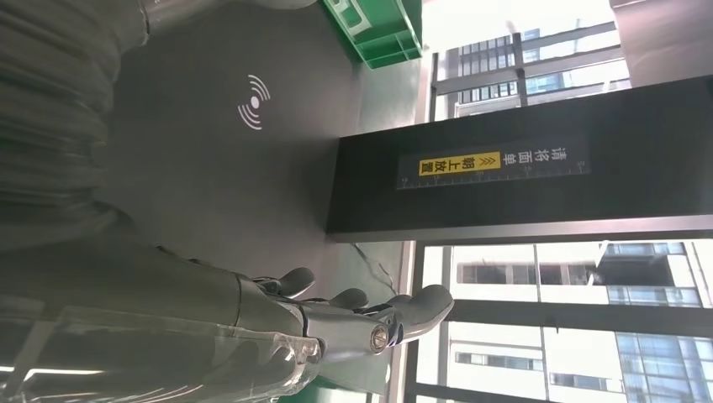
### From the camera, how far is the surface at [572, 178]? Roughly is fine.
About 0.29 m

### What is the depth value of the surface at [694, 209]? Roughly is fine.
About 0.25 m

### Now find how far the surface at [694, 209] is from the surface at [627, 173]. Roughly is fine.
About 0.05 m

### In the actual world, the surface at [572, 178] is how far from the surface at [690, 96]? Roughly is fine.
About 0.10 m

### How far does the surface at [571, 185] lie from the point of view of this shot? Roughly is fine.
About 0.28 m

### distance from camera to the surface at [627, 173]? Roughly is fine.
About 0.27 m

### Could you estimate how far the surface at [708, 186] is from the camera? Roughly is fine.
About 0.25 m

